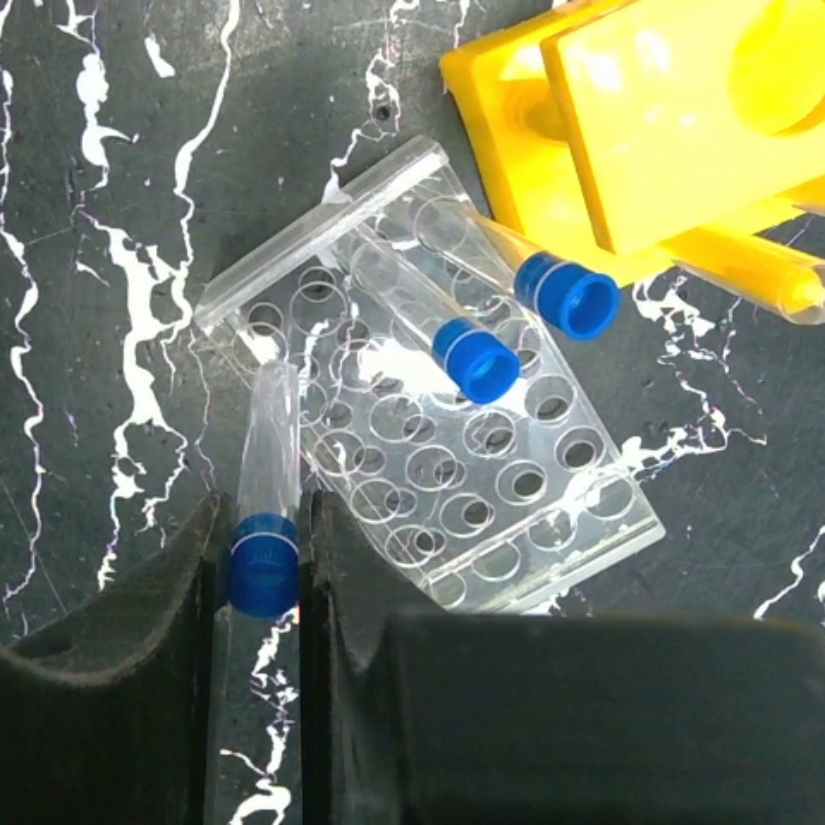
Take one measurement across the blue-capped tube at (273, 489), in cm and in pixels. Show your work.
True span ~ 1.1 cm
Edges: (239, 489), (298, 489)
Span in the image = 298 - 239 = 59 px
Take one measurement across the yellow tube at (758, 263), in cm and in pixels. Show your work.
True span ~ 1.2 cm
Edges: (746, 298), (767, 241)
Span in the image = sqrt((767 - 746)**2 + (298 - 241)**2) = 61 px
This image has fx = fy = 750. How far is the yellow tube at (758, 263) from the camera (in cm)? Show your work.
Distance from the camera = focal length * true span / span in the image = 750 * 1.2 / 61 = 14.8 cm
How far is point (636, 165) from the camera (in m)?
0.124
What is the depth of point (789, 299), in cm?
14.2
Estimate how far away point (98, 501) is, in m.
0.255
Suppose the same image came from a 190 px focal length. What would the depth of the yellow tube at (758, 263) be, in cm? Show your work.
Distance from the camera = focal length * true span / span in the image = 190 * 1.2 / 61 = 3.7 cm
